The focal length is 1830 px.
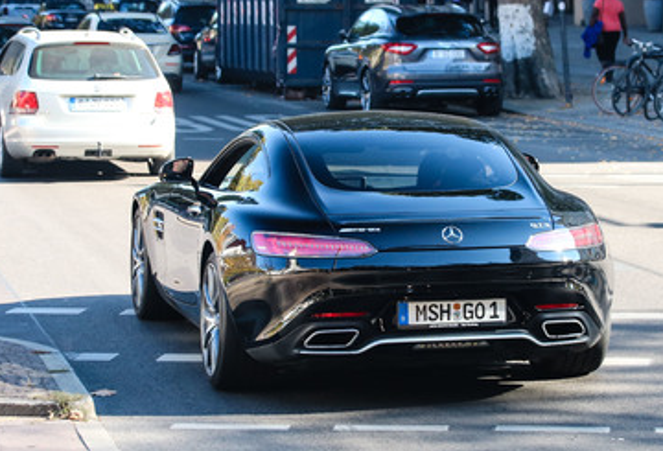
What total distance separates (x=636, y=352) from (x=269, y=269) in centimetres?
239

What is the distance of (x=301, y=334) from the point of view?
8060 millimetres

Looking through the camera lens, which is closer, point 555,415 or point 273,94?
point 555,415

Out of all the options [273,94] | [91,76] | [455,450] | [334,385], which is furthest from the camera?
[273,94]

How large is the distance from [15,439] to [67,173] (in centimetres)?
1329

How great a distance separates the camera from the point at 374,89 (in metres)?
27.3

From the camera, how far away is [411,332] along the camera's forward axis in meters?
8.00

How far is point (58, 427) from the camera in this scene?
7875 millimetres

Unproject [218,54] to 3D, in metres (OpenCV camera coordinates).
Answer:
(-2.38, -3.60, 38.56)

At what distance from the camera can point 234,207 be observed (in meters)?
8.76

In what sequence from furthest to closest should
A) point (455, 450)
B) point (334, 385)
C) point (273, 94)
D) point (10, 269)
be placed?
point (273, 94) → point (10, 269) → point (334, 385) → point (455, 450)

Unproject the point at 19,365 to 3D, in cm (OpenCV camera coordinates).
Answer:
(-154, 69, 909)

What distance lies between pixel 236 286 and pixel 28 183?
11661mm

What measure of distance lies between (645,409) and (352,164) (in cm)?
181

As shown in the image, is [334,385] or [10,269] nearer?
[334,385]

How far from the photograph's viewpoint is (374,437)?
25.4ft

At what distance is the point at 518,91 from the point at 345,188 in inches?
868

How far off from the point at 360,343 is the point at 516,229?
86 centimetres

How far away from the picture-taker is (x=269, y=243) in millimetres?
8193

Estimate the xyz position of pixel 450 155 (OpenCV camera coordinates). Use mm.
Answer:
(571, -336, 8773)

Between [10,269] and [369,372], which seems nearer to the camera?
[369,372]

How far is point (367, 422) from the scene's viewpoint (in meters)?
8.04

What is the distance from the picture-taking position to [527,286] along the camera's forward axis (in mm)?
8078
